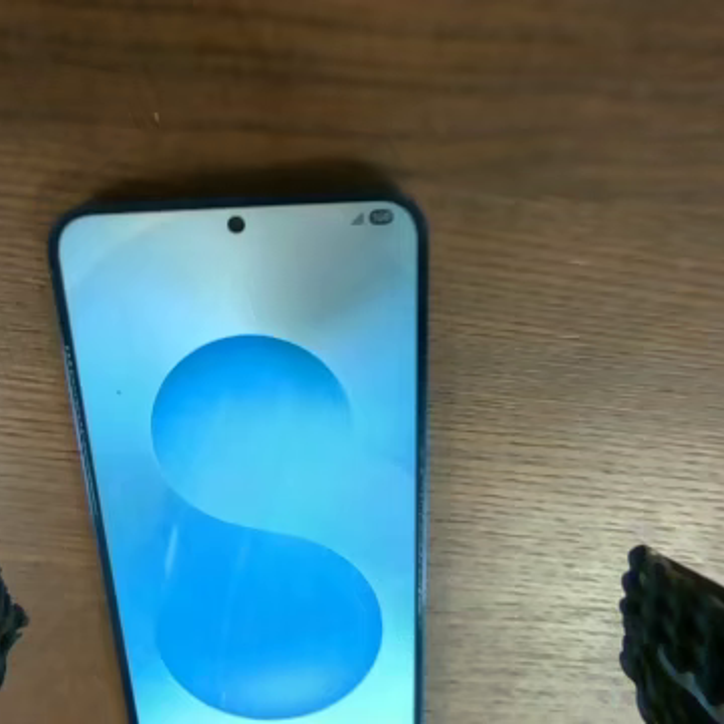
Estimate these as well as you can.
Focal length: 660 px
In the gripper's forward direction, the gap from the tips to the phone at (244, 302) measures 6 cm.
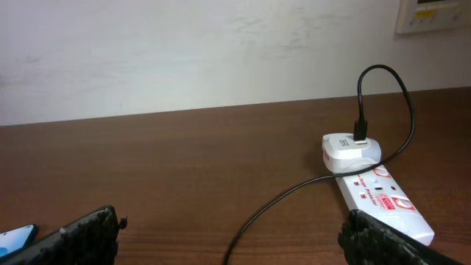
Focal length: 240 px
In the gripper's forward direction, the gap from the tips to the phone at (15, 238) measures 15 cm.
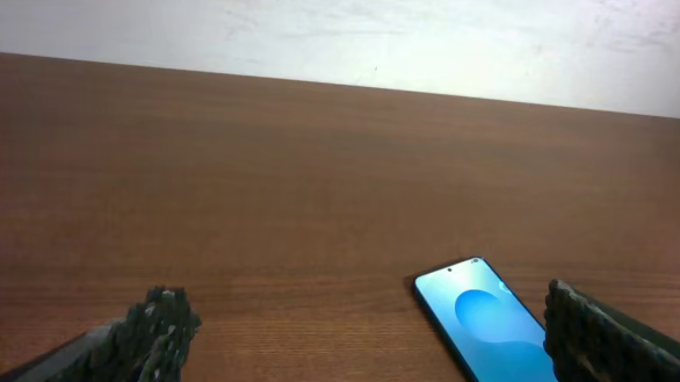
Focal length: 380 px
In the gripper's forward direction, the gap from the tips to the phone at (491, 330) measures 13 cm.
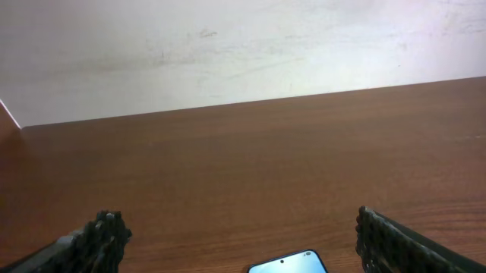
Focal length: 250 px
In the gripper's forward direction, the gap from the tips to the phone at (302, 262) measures 9 cm.
